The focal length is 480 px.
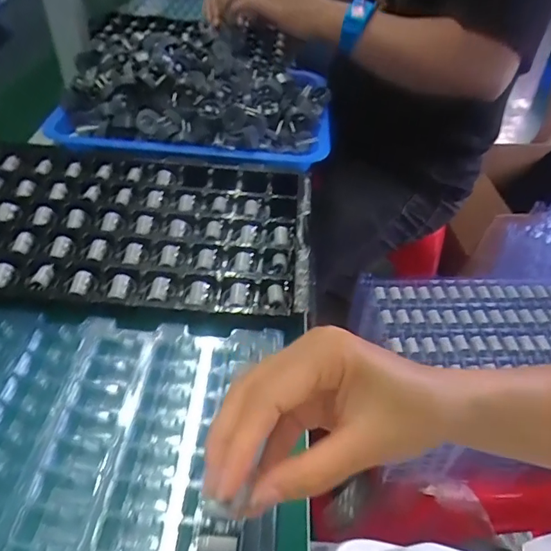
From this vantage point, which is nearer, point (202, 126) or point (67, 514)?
point (67, 514)

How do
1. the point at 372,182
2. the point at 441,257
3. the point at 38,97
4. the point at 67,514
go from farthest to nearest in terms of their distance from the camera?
the point at 38,97, the point at 441,257, the point at 372,182, the point at 67,514

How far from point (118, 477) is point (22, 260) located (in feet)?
0.702

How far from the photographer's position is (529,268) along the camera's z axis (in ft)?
2.794

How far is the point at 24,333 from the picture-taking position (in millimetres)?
348

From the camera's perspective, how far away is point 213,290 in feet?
1.272

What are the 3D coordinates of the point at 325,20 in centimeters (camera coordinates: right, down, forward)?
(6.2, -31.2, 58.3)

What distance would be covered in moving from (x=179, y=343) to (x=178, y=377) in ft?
0.084

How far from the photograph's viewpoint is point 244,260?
1.357ft

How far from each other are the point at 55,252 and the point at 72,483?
0.207m

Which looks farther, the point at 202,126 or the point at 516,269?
the point at 516,269

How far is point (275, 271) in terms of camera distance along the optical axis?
1.340 feet

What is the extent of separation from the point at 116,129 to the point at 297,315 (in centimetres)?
33.1

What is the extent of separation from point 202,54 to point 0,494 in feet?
1.628

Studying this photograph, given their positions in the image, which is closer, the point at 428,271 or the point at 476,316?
the point at 476,316

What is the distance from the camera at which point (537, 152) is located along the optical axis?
1290 millimetres

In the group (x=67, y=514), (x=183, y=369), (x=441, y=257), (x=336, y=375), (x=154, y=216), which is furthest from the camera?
(x=441, y=257)

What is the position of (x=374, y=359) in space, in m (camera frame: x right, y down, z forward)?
(0.046, 0.039, 0.222)

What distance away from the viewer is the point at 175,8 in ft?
3.086

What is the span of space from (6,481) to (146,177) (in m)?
0.315

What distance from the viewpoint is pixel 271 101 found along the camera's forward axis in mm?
573

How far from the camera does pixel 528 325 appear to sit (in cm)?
59.1

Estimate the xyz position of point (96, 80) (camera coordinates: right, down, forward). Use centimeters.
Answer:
(-21.0, -22.8, 55.7)
